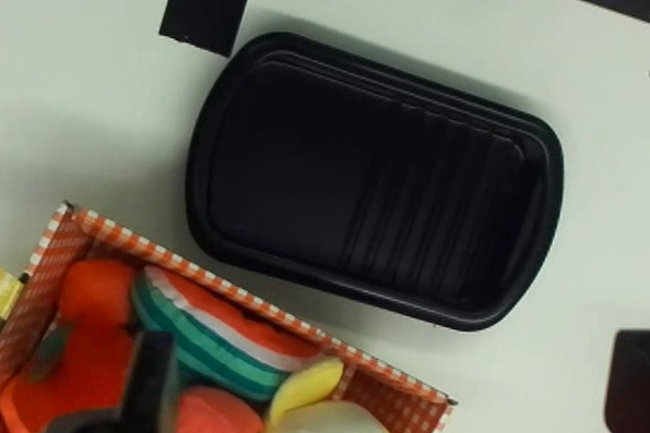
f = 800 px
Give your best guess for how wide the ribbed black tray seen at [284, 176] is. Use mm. I'd estimate 155mm.
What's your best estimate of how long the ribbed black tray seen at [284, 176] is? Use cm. 25.8cm or so.
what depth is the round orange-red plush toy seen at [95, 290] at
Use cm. 49.1cm, roughly.
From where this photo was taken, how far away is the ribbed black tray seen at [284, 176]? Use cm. It's roughly 55.1cm from the lens.
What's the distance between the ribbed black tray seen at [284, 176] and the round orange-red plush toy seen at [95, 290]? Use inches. The distance is about 6.1in.
